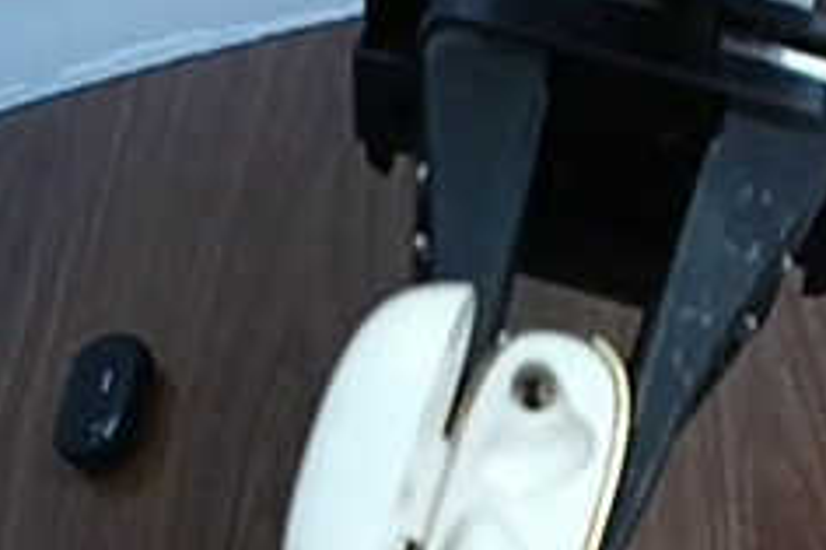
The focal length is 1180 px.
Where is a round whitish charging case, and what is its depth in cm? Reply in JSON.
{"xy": [495, 492], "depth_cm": 15.8}
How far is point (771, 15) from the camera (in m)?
0.182
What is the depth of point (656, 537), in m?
0.395
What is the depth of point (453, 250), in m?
0.173
